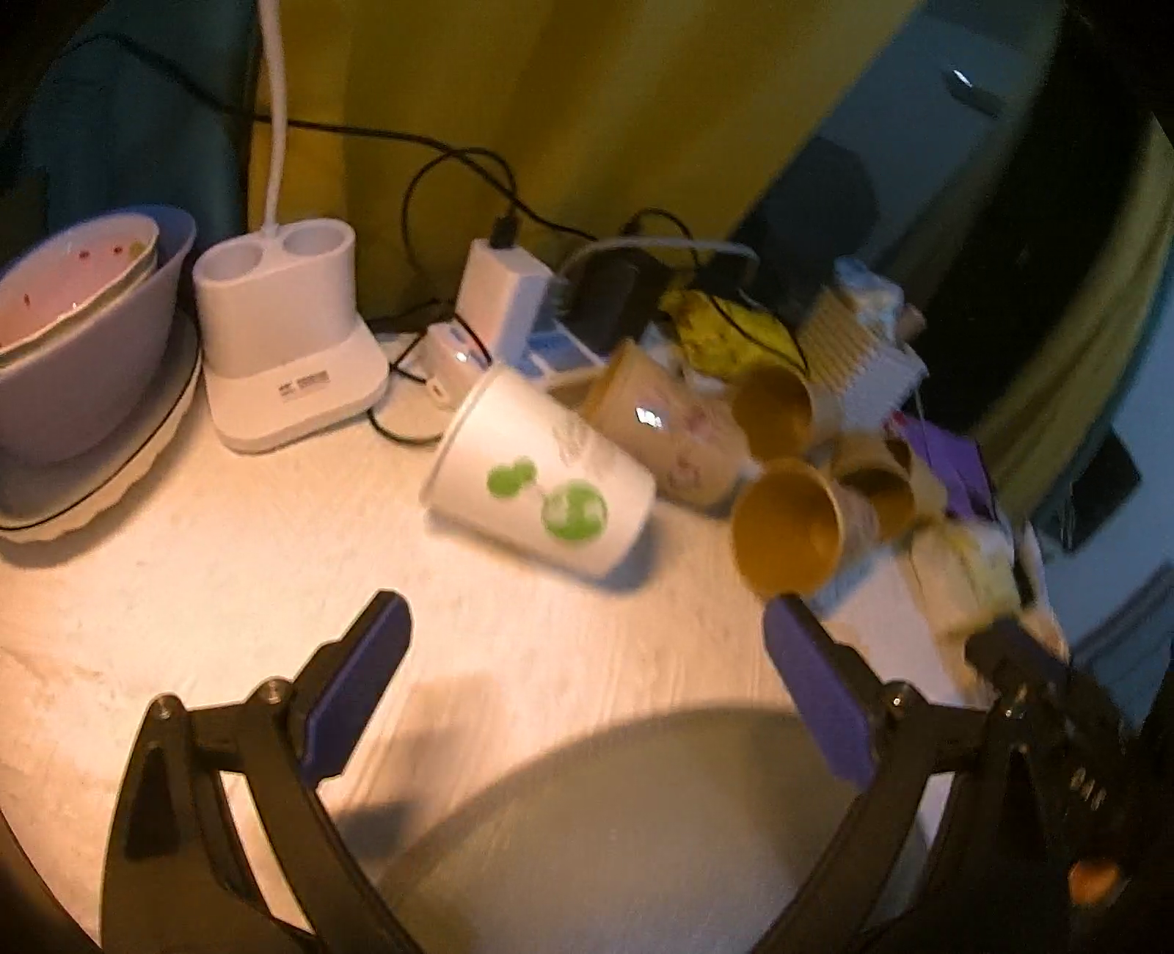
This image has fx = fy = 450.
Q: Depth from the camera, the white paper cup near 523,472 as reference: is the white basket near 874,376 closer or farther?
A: farther
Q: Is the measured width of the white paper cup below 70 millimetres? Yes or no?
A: yes
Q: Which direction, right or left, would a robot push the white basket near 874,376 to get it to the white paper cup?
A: left
